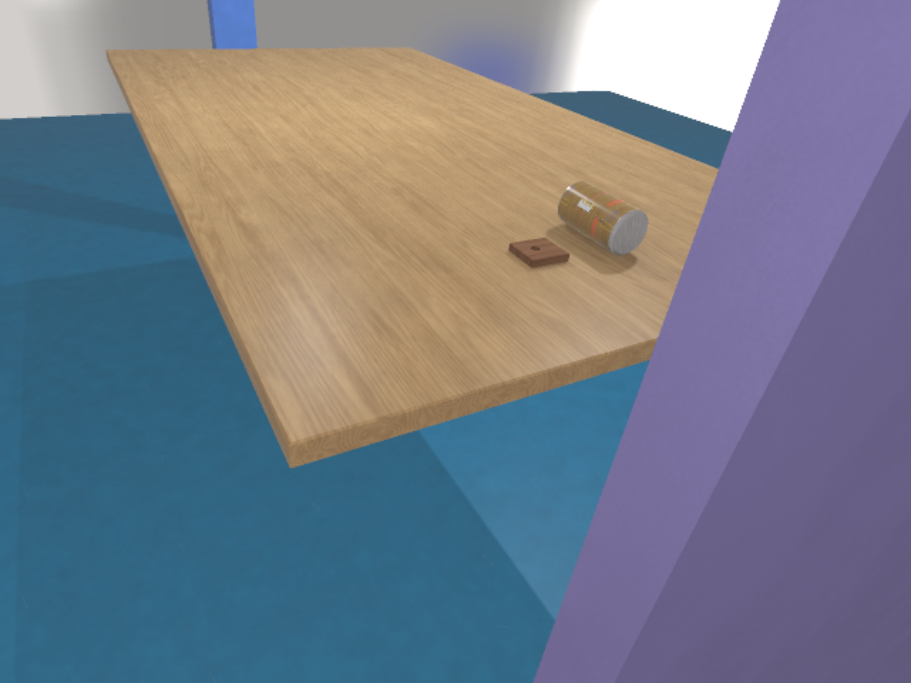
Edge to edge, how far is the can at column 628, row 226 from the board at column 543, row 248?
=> 0.06 m
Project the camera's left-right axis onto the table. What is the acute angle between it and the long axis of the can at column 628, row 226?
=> 61 deg
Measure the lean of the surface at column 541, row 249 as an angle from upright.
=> 88 deg
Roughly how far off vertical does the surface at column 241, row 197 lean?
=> 90 deg
